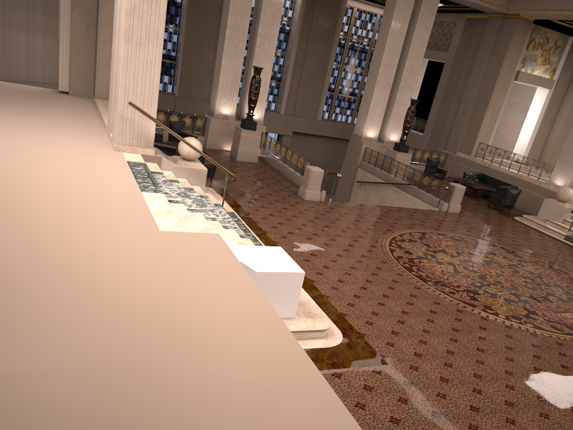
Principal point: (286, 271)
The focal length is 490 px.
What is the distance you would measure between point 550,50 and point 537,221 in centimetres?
950

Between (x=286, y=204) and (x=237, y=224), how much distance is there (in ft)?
10.6

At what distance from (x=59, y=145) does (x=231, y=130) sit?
812 centimetres

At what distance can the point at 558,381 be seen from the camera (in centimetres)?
666

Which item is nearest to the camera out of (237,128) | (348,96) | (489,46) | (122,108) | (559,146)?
(122,108)

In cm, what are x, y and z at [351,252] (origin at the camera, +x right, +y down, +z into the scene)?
(128, -38, 974)

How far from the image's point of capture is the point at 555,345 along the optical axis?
770 cm

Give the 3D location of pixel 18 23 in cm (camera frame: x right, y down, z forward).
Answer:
(-1036, -959, 1904)

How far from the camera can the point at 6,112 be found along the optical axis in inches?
411

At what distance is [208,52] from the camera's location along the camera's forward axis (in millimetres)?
21493

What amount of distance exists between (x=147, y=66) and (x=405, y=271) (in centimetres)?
605

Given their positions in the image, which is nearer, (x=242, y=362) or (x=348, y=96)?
(x=242, y=362)

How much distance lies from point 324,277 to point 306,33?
719 inches

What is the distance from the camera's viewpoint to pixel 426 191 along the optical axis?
15.5 metres

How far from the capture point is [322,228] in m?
10.8

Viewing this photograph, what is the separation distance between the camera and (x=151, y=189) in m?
7.56

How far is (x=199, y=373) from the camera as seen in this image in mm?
3641

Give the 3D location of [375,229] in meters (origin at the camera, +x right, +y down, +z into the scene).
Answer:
(2.07, -0.97, 11.51)

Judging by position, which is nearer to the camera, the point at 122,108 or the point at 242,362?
the point at 242,362

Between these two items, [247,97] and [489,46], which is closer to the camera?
[247,97]

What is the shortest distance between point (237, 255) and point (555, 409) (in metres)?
4.31

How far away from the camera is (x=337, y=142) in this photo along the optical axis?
26.2 metres

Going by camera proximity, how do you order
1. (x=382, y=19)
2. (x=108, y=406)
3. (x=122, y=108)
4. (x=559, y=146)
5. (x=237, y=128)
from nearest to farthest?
(x=108, y=406)
(x=122, y=108)
(x=237, y=128)
(x=382, y=19)
(x=559, y=146)
